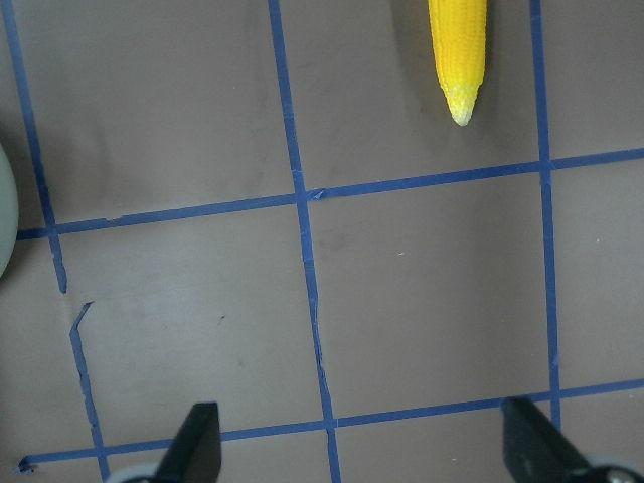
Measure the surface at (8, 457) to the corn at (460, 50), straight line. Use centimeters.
60.4 cm
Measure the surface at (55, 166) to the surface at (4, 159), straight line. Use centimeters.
4.4 cm
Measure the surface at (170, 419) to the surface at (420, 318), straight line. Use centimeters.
28.0 cm
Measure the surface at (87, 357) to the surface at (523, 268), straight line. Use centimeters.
45.0 cm
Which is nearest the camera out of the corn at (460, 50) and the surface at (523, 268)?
The corn at (460, 50)
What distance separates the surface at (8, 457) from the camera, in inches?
19.4 in
